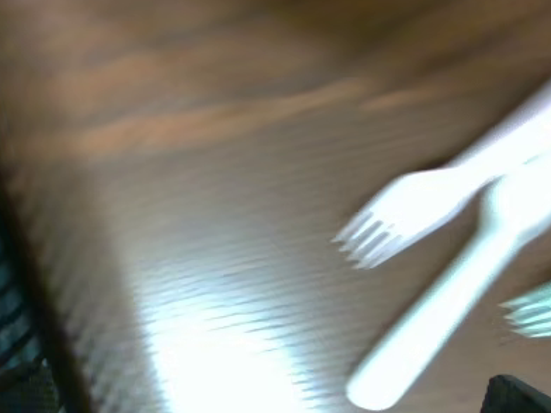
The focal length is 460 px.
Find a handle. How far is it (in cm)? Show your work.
Position in the image: (391, 367)
Edges: (359, 405), (502, 234)
Size in pixels = sqrt((502 - 359)^2 + (405 - 234)^2) = 223 px
Physical size: about 11.0 cm
Depth = focal length * physical size / size in pixels = 460 * 11.0 / 223 = 22.7 cm
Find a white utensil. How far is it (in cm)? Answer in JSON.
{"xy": [532, 195], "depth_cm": 21.0}
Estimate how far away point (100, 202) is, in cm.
21.6
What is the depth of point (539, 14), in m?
0.19
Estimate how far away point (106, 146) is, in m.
0.21
